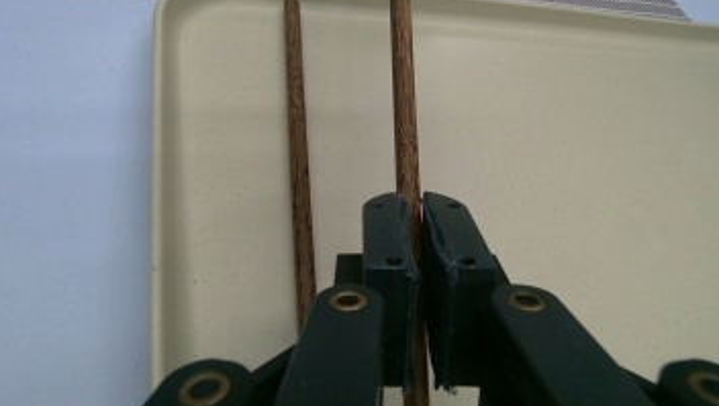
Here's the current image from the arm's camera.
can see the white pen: NO
measured depth of the free chopstick: 16.0 cm
closer one (the surface at (x=193, y=90), the surface at (x=560, y=103)): The surface at (x=193, y=90)
